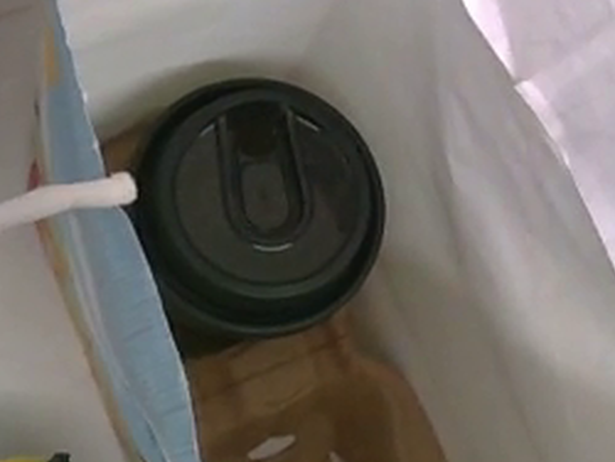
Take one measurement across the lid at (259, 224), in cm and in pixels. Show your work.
Real span ≈ 8.3 cm
Opposite edges: (259, 82), (259, 335)
Span in pixels = 335 − 82 = 253 px
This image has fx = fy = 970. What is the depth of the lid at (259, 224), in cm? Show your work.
Distance from the camera = focal length × real span ÷ span in pixels = 970 × 8.3 ÷ 253 = 31.8 cm
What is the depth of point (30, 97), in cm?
43.0
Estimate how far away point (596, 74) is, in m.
0.243
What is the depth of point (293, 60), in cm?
35.7
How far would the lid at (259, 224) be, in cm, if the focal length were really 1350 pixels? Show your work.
Distance from the camera = focal length × real span ÷ span in pixels = 1350 × 8.3 ÷ 253 = 44.3 cm
